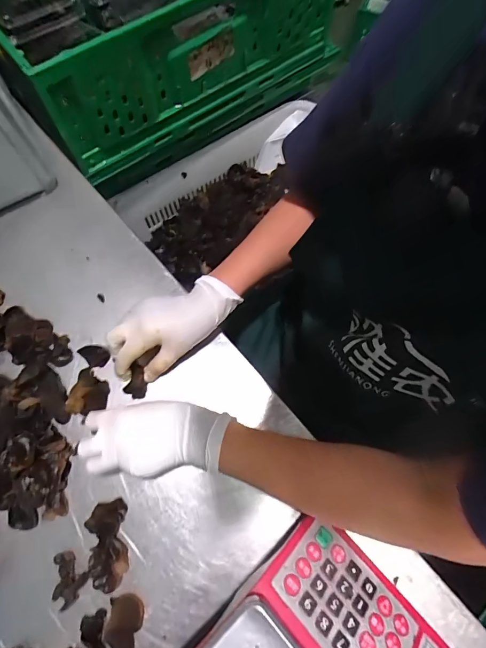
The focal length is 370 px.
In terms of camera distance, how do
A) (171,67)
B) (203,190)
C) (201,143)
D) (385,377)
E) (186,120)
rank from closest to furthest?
(385,377)
(171,67)
(186,120)
(201,143)
(203,190)

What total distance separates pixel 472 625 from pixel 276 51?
3.132 ft

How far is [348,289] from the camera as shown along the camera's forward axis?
0.336m

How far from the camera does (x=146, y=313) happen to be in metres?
0.396

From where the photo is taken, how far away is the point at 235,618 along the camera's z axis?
27.9 cm

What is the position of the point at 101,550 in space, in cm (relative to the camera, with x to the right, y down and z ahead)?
(-14.3, 22.9, 37.3)

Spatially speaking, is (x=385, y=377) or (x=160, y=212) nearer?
(x=385, y=377)

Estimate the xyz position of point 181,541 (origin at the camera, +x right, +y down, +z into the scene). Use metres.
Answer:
(-0.064, 0.227, 0.385)

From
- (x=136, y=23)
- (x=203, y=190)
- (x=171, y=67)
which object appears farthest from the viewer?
(x=203, y=190)

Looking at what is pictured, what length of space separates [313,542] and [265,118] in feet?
3.003

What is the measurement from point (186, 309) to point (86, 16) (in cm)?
84.8

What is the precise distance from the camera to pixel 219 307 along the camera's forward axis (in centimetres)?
41.6

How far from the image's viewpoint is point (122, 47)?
0.577 metres

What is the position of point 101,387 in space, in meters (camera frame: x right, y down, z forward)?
(-0.165, 0.074, 0.431)

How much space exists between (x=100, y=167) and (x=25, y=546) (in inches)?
24.72

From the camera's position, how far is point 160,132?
739 mm

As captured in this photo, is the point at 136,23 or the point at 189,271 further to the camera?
the point at 189,271

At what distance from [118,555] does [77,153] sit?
644mm

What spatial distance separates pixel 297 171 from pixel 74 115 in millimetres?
430

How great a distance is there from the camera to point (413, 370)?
276 mm

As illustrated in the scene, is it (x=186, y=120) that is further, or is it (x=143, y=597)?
(x=186, y=120)

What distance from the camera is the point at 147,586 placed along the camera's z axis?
0.373 m

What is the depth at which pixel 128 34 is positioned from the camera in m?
0.572
